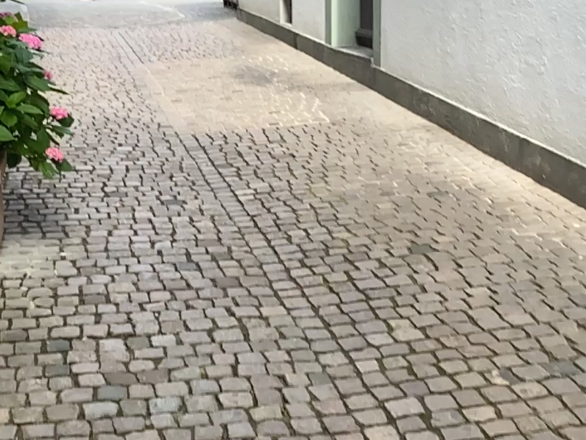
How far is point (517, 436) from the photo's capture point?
2.95 metres

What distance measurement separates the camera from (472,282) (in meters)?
4.08

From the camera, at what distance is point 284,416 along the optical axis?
121 inches

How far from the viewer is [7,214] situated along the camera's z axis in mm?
4880

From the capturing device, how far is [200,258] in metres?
4.36

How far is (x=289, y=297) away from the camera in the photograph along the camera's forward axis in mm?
3955

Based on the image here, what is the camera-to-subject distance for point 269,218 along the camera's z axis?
4.90 m

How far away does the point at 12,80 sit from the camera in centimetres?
414
